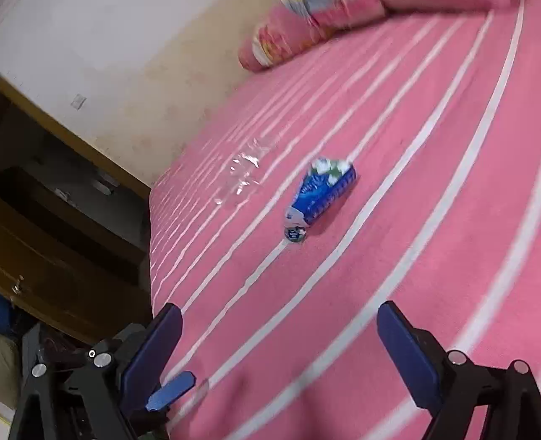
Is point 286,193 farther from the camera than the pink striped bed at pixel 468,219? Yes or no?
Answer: Yes
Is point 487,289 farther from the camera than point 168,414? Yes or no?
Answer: No
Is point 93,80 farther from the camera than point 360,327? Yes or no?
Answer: Yes
